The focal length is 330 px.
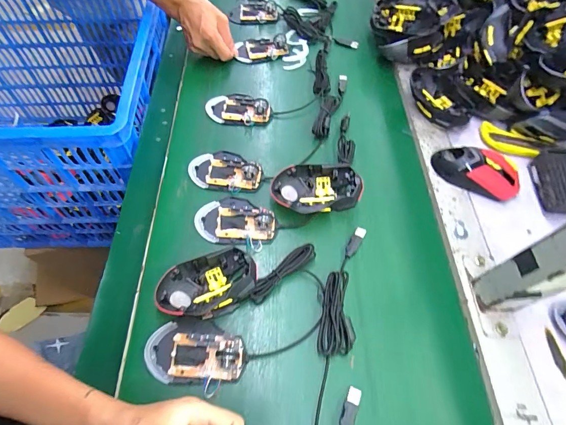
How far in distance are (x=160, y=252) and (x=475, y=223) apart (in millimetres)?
450

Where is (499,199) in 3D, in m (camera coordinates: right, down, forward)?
(0.306, -0.019, 0.508)

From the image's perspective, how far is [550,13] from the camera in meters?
0.587

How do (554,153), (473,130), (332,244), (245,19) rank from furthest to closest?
(245,19)
(473,130)
(554,153)
(332,244)

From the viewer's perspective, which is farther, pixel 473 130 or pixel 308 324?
pixel 473 130

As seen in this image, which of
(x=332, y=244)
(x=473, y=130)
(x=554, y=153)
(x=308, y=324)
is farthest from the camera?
(x=473, y=130)

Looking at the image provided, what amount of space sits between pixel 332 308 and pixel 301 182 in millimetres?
179

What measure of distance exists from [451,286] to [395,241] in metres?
0.120

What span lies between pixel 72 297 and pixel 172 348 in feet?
3.118

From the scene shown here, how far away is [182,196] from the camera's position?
0.486 meters

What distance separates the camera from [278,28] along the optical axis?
712 mm

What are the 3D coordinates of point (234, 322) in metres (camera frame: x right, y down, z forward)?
(-0.060, 0.134, 0.398)

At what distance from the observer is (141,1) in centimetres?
71.8

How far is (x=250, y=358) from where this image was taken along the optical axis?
0.376 metres

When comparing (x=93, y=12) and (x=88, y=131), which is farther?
(x=93, y=12)

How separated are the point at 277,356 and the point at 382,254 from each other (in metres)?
0.351

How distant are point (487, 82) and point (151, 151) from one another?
0.571 metres

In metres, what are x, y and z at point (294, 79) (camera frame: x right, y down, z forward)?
(0.018, -0.246, 0.622)

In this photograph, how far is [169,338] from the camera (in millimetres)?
382

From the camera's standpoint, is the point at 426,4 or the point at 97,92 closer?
the point at 426,4

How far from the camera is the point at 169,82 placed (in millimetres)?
613

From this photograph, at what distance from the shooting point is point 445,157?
0.520 m

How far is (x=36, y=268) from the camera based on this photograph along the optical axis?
107.4cm
